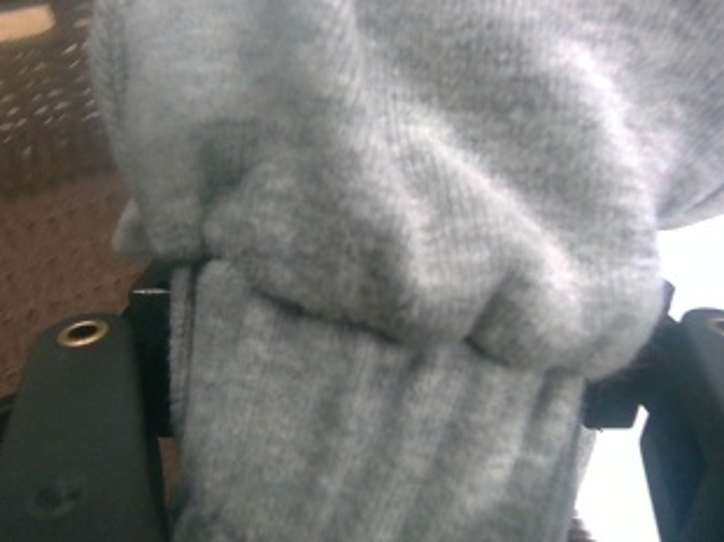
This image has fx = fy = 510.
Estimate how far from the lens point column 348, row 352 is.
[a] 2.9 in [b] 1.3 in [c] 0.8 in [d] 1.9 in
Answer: a
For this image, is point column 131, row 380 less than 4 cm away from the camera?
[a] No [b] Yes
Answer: a
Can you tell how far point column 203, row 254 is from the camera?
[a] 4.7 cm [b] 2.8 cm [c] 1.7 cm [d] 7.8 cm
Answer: d
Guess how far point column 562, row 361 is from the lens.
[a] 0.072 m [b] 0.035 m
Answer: a
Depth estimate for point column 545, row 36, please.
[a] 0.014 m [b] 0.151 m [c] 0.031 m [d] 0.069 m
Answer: d
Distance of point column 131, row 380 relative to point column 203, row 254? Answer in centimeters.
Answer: 2.1 cm
